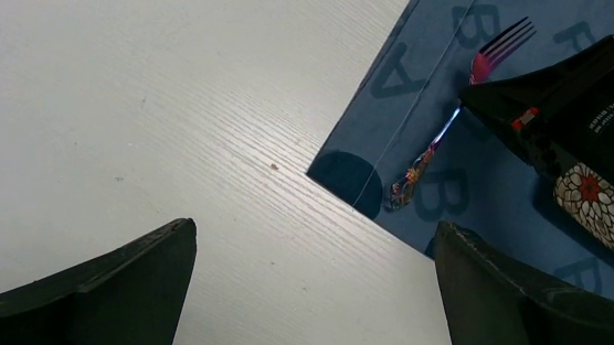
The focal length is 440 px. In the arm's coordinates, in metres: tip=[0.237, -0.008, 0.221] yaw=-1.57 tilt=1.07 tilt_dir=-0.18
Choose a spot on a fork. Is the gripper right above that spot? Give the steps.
Fork: pixel (489, 56)
Where the gripper would land: (241, 241)
Gap right in the image ≈ 0.219 m
Gap up in the image ≈ 0.174 m
Image right, in the arm's axes = (cos(yaw), sin(yaw)) = (cos(-1.57), sin(-1.57)) = (0.001, -1.000)
Image up, in the arm's axes = (-sin(yaw), cos(yaw)) = (1.000, 0.001)
Move = gap right * image right + gap up * image up = 0.219 * (0.001, -1.000) + 0.174 * (1.000, 0.001) = (0.174, -0.219) m
Goal = tip + move = (0.237, -0.008) + (0.174, -0.219) = (0.411, -0.227) m
Distance to move = sqrt(0.174^2 + (-0.219)^2) = 0.280 m
Lined up (within 0.02 m)? 0.280 >= 0.02, so no
